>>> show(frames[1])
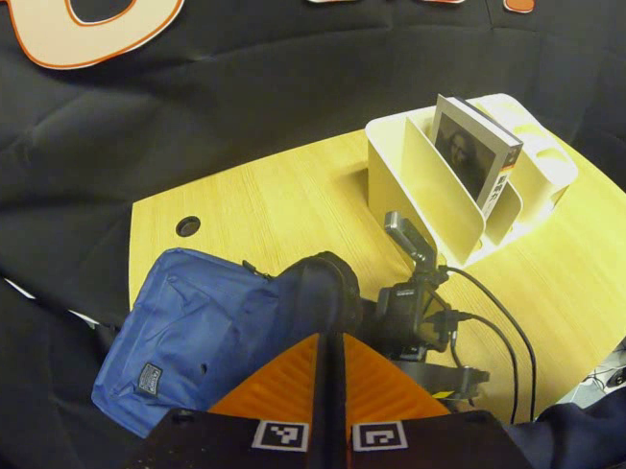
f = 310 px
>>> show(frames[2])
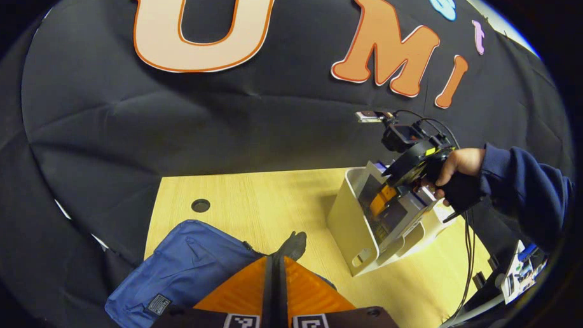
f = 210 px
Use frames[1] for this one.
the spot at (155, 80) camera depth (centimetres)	37
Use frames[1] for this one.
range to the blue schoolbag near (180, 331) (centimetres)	34
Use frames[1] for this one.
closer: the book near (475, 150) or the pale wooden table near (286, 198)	book
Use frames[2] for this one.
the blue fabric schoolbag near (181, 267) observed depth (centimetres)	26
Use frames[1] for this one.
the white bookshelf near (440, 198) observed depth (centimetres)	46
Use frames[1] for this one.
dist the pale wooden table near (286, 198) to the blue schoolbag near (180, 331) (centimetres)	35
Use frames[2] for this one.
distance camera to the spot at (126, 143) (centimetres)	38
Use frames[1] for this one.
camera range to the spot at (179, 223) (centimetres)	58
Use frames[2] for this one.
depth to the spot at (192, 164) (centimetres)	53
